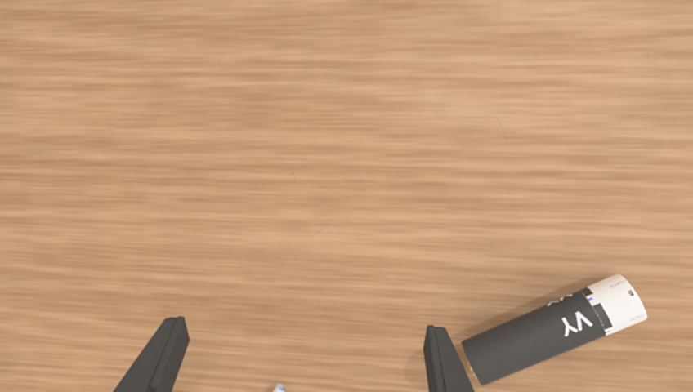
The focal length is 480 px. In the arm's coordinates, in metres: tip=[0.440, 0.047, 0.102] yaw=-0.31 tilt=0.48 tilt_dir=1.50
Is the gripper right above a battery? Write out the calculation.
Battery: at (553, 329)
Spot straight below the gripper: (339, 267)
Offset right in the image ≈ 0.083 m
Offset up in the image ≈ -0.012 m
Image right, in the arm's axes = (cos(yaw), sin(yaw)) = (cos(-0.31), sin(-0.31)) = (0.952, -0.305)
Image up, in the arm's axes = (-sin(yaw), cos(yaw)) = (0.305, 0.952)
Move = offset right × image right + offset up × image up = 0.083 × (0.952, -0.305) + (-0.012) × (0.305, 0.952) = (0.075, -0.037) m
New position = tip + move = (0.440, 0.047) + (0.075, -0.037) = (0.515, 0.010) m
Length of the move = √(0.075² + (-0.037)²) = 0.084 m
Lined up (within 0.02 m)? 0.084 ≥ 0.02, so no
